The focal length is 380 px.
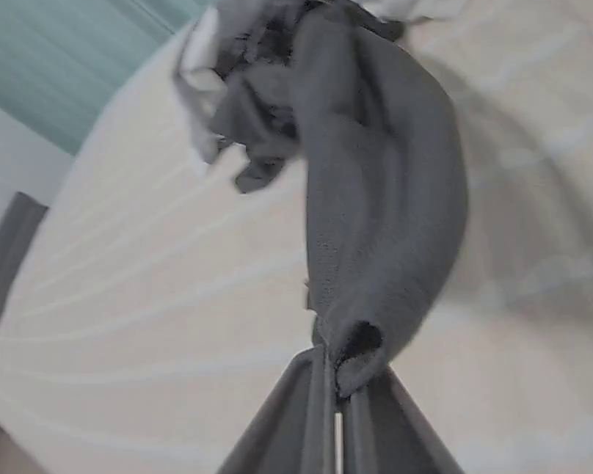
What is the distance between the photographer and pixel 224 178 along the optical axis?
0.466m

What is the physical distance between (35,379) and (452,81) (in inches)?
34.68

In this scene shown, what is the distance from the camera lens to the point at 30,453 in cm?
58.4

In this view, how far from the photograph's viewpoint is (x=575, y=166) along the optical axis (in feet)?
0.581

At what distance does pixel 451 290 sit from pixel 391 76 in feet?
0.423

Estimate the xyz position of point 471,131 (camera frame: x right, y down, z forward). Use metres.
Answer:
(0.121, -0.069, 0.238)

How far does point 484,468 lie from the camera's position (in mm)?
159

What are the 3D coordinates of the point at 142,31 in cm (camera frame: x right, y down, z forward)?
(-83.7, -104.3, 174.2)

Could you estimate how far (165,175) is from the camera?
62.2 centimetres

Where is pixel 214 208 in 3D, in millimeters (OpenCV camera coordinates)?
(-98, -33, 451)

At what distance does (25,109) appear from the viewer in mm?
2385

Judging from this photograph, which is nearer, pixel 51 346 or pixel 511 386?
pixel 511 386

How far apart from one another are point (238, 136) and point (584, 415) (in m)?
0.344

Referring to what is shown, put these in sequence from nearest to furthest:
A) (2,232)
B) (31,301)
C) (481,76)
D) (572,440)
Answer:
(572,440) → (481,76) → (31,301) → (2,232)

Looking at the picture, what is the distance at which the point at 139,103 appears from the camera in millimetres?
1121

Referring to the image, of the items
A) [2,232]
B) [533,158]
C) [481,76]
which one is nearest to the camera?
[533,158]

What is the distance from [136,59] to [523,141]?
87.37 inches

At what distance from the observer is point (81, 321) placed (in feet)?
2.039

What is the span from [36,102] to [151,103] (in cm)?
204.6

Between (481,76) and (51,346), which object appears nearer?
(481,76)

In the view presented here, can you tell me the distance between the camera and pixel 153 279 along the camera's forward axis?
486mm

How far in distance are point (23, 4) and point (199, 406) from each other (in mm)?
2386

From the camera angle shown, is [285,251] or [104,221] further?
[104,221]
